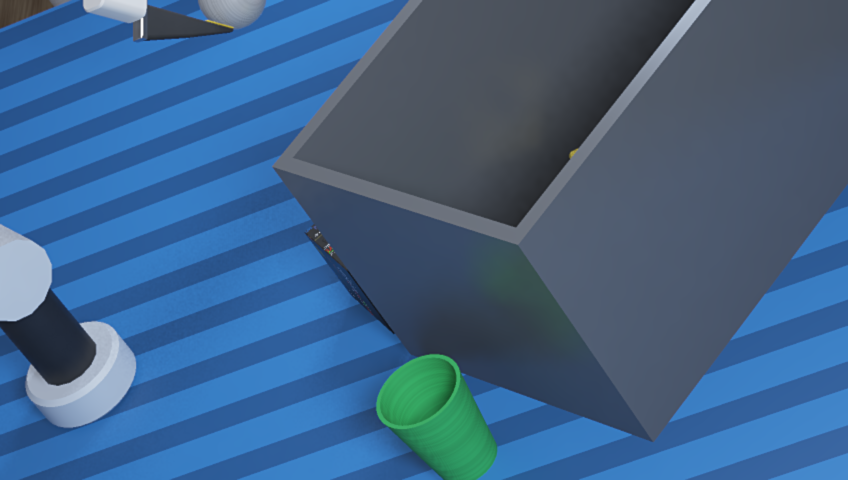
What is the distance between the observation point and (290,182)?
2.562 m

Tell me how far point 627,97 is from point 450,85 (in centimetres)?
25.4

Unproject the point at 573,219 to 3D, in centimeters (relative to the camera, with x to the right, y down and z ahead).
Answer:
(10.2, -1.4, 240.6)

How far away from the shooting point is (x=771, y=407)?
97.63 inches

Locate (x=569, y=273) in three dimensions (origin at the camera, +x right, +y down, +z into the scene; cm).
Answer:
(9.9, 2.3, 241.5)

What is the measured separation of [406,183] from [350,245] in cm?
8.0

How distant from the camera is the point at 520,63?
2.691 m

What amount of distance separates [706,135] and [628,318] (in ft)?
0.460

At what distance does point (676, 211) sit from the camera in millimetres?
2475

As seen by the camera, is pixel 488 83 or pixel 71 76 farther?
pixel 71 76

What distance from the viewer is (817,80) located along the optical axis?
2546 mm

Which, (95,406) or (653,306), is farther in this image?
(95,406)

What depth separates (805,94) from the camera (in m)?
2.540

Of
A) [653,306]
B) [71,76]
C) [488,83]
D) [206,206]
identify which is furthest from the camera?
[71,76]

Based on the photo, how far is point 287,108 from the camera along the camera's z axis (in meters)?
2.978

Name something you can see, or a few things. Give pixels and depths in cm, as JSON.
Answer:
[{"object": "cup", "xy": [438, 417], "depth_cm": 251.5}]

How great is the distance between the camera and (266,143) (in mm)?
2960

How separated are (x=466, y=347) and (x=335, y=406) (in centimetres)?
14.5
